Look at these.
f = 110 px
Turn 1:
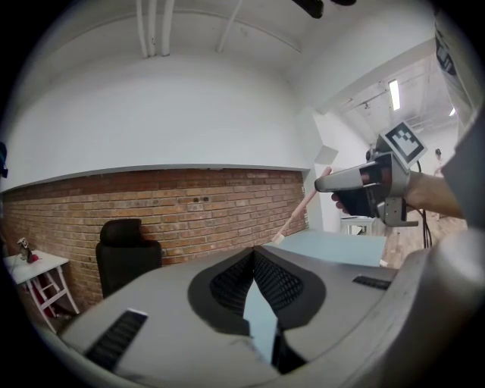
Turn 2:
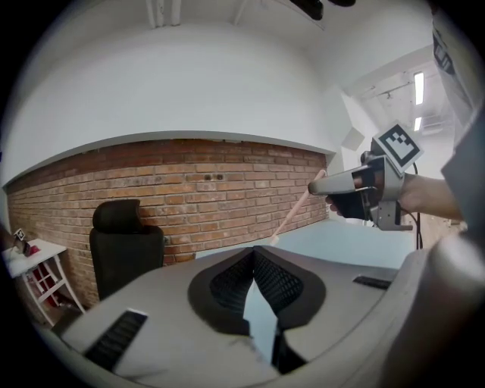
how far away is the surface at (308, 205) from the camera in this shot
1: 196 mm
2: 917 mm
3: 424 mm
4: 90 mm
2
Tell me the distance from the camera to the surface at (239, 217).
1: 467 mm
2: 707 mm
2
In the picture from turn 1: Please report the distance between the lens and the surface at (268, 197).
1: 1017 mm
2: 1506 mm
1
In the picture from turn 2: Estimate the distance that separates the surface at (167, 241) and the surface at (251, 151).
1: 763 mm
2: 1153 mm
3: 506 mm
1
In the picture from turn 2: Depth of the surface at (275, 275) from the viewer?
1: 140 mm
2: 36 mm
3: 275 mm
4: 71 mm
4
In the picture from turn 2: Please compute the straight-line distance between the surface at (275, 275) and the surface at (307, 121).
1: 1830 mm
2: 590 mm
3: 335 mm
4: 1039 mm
4
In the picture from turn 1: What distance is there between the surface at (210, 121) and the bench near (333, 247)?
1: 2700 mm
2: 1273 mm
2
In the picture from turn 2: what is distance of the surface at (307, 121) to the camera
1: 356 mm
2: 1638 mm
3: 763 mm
3
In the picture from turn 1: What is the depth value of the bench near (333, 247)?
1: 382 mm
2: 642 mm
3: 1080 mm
2
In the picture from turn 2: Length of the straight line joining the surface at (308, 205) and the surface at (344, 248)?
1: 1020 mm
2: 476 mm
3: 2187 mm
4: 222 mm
2
